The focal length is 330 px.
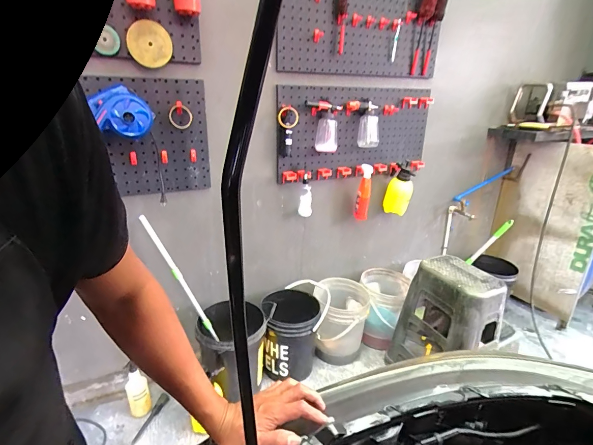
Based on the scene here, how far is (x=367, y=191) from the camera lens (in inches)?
73.65

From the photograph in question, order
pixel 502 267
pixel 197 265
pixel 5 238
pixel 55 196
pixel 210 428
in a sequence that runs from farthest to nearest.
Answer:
pixel 502 267 → pixel 197 265 → pixel 210 428 → pixel 55 196 → pixel 5 238

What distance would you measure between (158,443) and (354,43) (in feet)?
6.549

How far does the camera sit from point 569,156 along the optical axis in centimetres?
192.4

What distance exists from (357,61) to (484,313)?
4.320 ft

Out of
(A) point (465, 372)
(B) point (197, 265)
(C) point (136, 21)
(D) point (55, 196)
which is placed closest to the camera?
(D) point (55, 196)

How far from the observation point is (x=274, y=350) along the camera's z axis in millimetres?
1678

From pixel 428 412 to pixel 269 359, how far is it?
1.328 meters

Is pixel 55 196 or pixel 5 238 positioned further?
pixel 55 196

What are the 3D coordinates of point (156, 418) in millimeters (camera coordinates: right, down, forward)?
(-634, 888, 1511)

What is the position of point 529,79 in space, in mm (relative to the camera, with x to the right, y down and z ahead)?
(1282, -786, 1833)

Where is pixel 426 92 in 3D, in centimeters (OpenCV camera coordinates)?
(69.9, -69.9, 178.9)

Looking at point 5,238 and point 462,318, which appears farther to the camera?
point 462,318

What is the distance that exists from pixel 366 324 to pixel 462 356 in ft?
5.031

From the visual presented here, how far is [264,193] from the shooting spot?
66.60 inches

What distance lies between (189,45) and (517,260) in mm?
2469

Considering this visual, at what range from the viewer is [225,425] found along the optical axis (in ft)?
1.527

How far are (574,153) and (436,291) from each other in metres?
1.247

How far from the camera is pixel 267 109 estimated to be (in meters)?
1.536

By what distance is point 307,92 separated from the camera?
1555 millimetres

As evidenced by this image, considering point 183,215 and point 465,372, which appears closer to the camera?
point 465,372

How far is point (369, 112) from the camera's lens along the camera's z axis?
5.606 feet

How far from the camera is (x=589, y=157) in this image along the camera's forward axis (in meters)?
1.882
